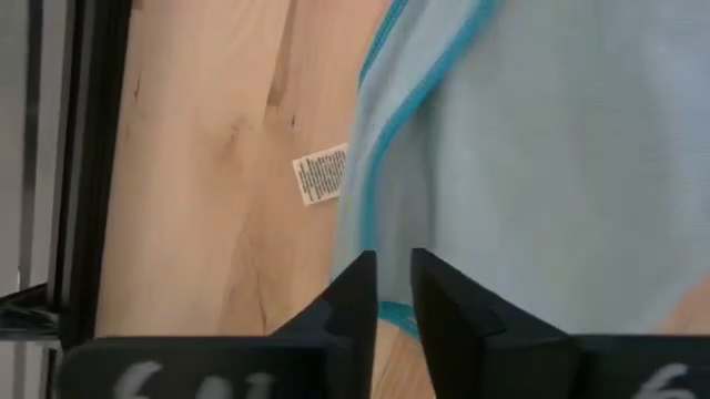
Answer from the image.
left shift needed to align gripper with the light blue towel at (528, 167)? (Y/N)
N.

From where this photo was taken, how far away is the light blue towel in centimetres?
15.0 centimeters.

